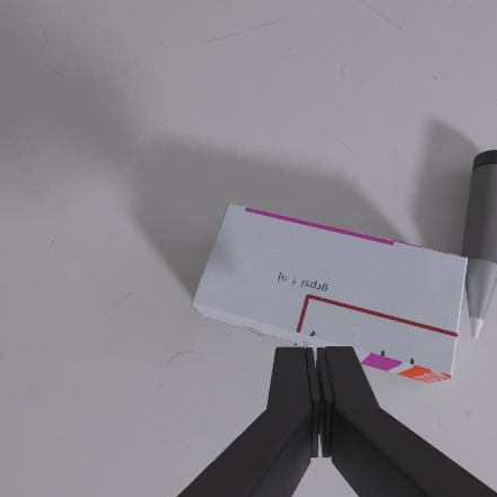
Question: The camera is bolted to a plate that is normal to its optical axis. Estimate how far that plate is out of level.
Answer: 23°

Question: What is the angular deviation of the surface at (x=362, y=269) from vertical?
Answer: 90°

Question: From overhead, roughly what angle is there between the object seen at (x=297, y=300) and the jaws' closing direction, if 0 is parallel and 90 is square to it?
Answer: 17°

